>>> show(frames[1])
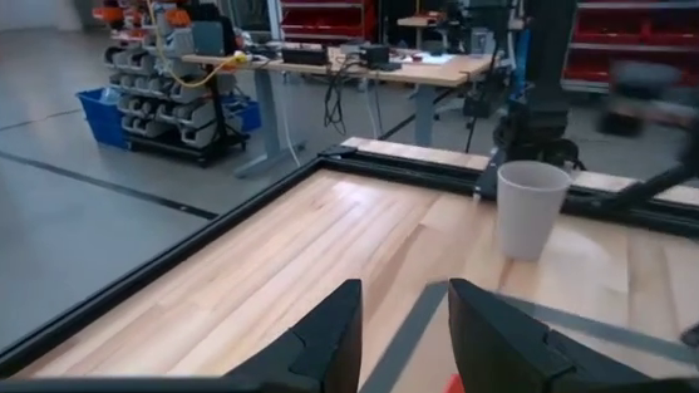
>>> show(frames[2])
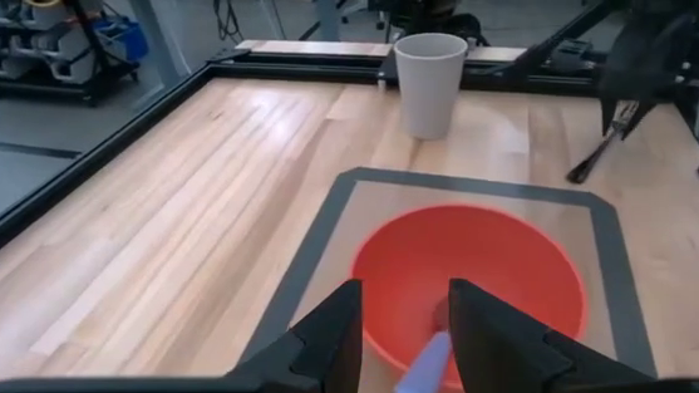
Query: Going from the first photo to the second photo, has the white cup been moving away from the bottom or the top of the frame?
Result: the bottom
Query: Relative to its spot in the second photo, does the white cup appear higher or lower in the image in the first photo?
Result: lower
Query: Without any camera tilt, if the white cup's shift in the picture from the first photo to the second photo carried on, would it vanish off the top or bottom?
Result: top
